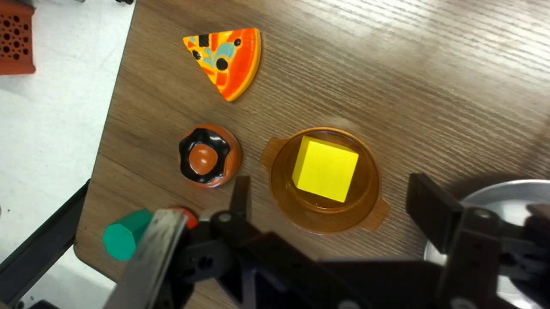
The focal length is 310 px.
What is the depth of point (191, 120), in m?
0.30
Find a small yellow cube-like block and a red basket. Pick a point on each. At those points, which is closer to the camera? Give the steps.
Small yellow cube-like block: at (327, 160), depth ≈ 24.9 cm
Red basket: at (16, 12), depth ≈ 106.4 cm
Depths: 24.9 < 106.4
Closer: small yellow cube-like block
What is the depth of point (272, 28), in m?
0.27
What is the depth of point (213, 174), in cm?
28.0
